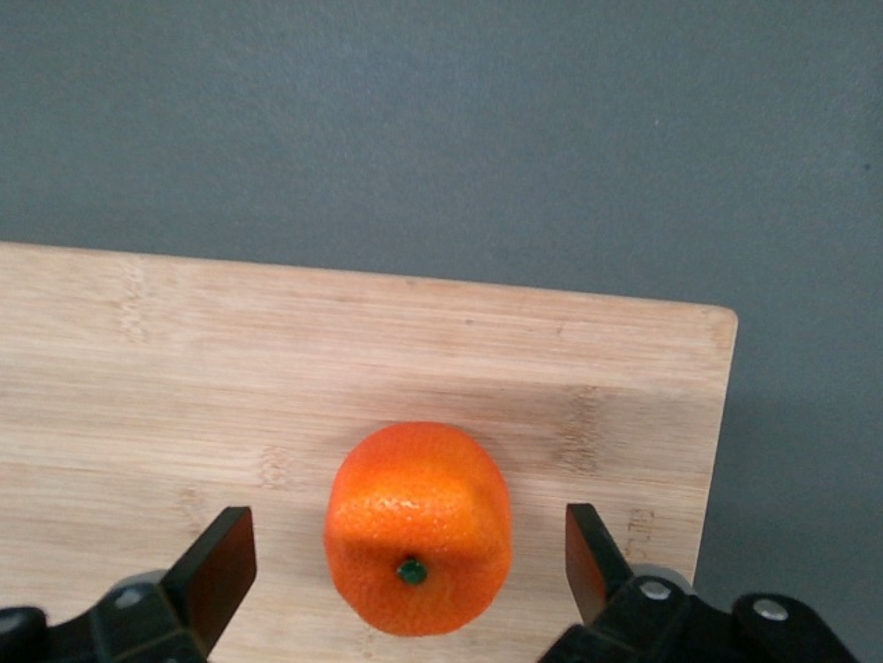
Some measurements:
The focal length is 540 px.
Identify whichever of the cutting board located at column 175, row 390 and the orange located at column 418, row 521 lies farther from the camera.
cutting board
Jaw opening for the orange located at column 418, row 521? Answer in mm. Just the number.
61
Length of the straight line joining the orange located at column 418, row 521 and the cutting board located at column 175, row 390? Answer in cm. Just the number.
12.1
